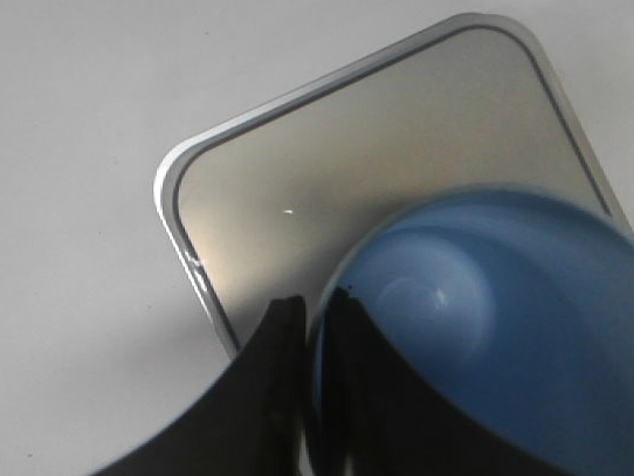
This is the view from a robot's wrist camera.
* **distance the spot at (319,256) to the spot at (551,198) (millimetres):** 71
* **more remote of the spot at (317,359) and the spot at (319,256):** spot at (319,256)
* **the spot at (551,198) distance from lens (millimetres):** 163
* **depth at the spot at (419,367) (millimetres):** 183
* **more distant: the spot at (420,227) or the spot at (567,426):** spot at (420,227)
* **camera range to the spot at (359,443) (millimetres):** 76
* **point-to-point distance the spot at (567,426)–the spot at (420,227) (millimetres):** 67
